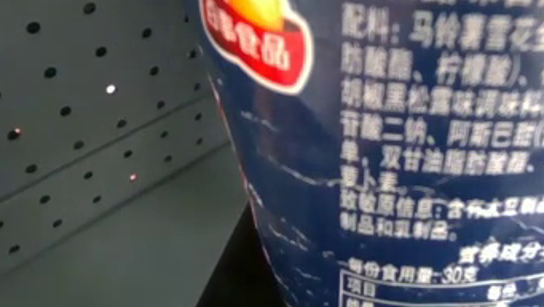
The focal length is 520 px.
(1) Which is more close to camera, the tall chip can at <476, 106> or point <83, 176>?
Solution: the tall chip can at <476, 106>
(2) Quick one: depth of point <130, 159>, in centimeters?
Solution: 32.6 cm
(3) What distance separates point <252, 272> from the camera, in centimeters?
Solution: 8.5 cm
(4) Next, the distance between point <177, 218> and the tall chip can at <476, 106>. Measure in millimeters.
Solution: 318 mm
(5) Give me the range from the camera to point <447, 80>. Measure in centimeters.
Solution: 3.7 cm
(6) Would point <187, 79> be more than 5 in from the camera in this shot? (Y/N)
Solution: Y
